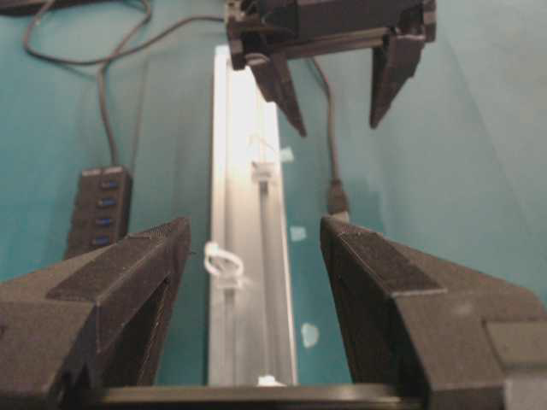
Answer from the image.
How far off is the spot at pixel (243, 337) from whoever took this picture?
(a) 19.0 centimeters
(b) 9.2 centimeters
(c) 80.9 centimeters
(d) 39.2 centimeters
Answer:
d
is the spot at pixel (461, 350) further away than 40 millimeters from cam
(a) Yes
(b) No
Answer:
a
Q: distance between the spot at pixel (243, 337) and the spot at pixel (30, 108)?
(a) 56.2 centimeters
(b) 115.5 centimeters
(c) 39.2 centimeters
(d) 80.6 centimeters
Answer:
c
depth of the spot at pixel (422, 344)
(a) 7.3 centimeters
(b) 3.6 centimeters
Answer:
a
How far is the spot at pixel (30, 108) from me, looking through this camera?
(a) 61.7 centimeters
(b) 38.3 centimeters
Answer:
a
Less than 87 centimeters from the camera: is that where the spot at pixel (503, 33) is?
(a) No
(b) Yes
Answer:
b
